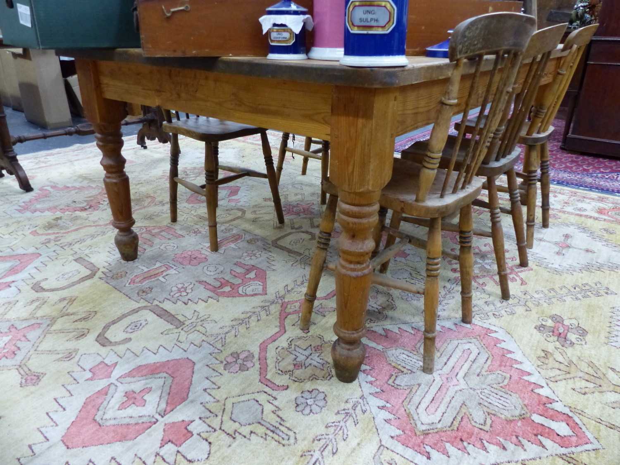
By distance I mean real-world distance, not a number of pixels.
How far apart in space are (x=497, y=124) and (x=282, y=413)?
1.05 meters

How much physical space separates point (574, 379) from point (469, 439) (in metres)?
0.44

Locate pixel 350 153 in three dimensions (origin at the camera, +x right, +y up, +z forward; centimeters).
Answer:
(9, 18, 101)

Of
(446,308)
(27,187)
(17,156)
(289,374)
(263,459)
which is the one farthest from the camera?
(17,156)

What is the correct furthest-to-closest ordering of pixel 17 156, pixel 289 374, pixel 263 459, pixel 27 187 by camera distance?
pixel 17 156 → pixel 27 187 → pixel 289 374 → pixel 263 459

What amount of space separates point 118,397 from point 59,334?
42 centimetres

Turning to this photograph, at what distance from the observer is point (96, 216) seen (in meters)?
2.41

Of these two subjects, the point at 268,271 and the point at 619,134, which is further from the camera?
the point at 619,134

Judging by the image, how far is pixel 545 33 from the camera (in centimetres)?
129

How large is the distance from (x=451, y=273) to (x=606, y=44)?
2760 millimetres

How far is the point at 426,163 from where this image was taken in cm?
112

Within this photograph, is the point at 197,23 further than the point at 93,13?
No

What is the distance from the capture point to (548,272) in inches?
73.9

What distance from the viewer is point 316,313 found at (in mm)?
1602

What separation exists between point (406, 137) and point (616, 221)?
1.98m

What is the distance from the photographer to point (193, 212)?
2.47m

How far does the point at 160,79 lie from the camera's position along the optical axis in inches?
54.4

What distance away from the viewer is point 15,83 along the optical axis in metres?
4.84

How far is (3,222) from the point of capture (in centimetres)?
231

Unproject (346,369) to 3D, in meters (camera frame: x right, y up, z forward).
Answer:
(0.10, -0.39, 1.25)

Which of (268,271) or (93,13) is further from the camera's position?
(268,271)

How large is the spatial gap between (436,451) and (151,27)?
4.04 ft

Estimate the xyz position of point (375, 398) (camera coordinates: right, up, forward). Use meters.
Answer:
(0.19, -0.47, 1.23)
